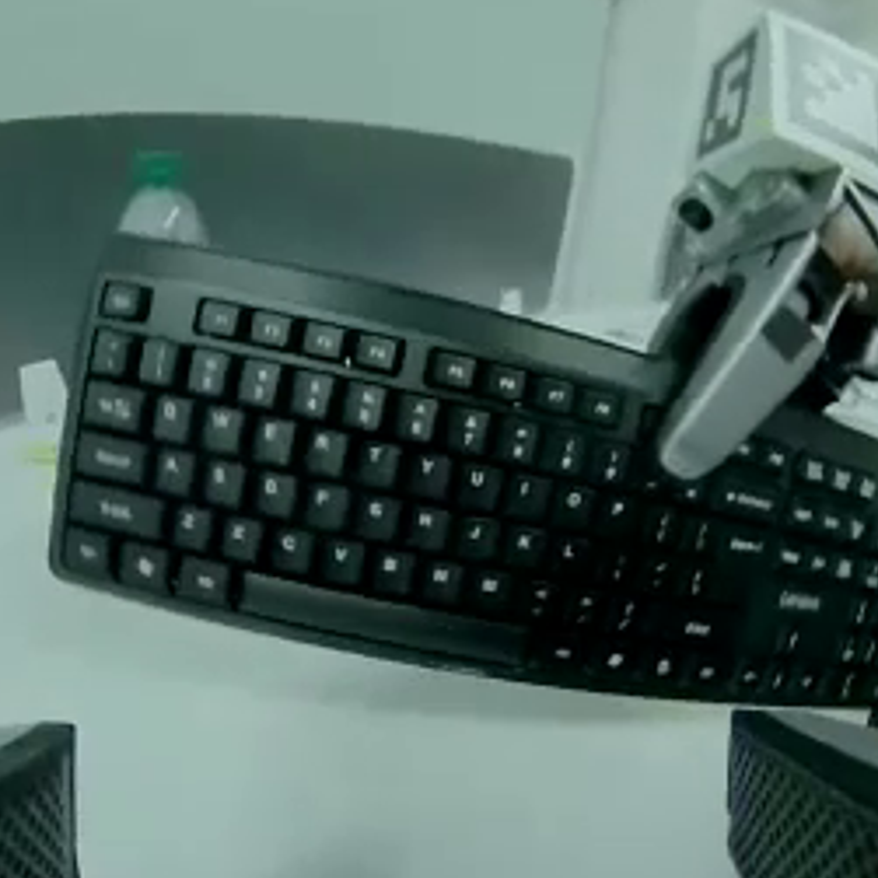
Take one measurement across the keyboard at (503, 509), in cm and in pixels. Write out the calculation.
True span ≈ 13.3 cm
Endpoints: (469, 669), (543, 327)
Apparent span = √((543 - 469)² + (669 - 327)²) = 350 px
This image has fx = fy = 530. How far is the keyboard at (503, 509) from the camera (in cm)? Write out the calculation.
Distance from the camera = focal length × true span / apparent span = 530 × 13.3 / 350 = 20.1 cm
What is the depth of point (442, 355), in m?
0.188
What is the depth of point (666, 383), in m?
0.198
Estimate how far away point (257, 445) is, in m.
0.183
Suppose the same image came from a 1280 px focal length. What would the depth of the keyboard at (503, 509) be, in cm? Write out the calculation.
Distance from the camera = focal length × true span / apparent span = 1280 × 13.3 / 350 = 48.6 cm
